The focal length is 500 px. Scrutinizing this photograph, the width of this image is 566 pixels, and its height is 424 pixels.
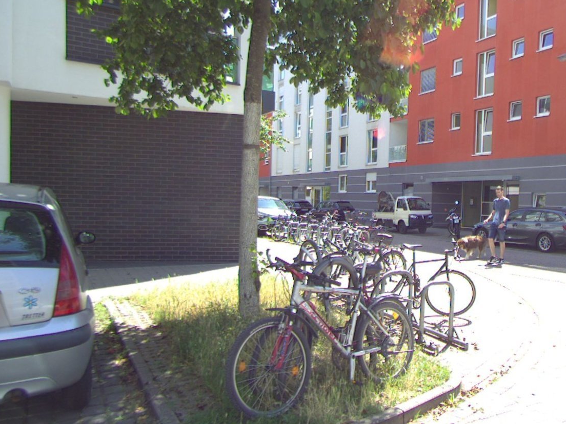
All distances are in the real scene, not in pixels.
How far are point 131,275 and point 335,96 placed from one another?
4508 millimetres

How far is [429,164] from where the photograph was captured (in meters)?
28.1

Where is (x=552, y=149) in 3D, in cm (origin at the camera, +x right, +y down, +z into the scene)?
(1166, -264, 2056)

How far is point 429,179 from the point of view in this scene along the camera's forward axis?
2825 centimetres

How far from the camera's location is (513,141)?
22575 millimetres

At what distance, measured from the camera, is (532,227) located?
1619cm

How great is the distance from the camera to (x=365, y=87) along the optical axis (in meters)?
4.02

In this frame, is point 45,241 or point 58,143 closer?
point 45,241

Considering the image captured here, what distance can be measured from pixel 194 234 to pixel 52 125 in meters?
3.38

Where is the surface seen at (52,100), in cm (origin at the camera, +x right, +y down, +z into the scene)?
(-443, -209, 1061)

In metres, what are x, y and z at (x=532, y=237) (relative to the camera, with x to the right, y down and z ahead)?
(8.48, 0.84, 16.21)

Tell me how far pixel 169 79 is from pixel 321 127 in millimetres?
34768

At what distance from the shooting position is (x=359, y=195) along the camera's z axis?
35122mm

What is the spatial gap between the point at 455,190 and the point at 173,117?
22071 millimetres

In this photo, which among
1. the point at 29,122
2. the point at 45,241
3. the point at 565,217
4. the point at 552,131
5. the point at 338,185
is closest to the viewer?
the point at 45,241

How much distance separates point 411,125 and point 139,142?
22.1 m

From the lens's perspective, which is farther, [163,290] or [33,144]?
[33,144]

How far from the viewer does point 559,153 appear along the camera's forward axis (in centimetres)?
2024

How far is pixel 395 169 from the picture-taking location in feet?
103

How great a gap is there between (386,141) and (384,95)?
2895 centimetres

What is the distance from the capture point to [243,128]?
529cm

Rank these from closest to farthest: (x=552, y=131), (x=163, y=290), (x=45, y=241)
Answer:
(x=45, y=241)
(x=163, y=290)
(x=552, y=131)

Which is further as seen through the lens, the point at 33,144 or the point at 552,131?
the point at 552,131
